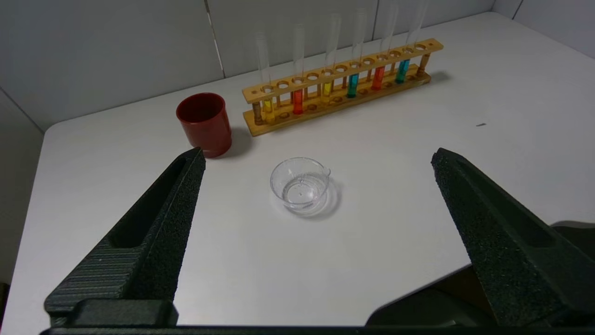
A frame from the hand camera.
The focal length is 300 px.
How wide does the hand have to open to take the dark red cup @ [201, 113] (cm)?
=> 7.5
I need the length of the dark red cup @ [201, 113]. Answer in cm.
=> 11.2
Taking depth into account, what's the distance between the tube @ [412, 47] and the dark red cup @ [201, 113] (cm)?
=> 42.4
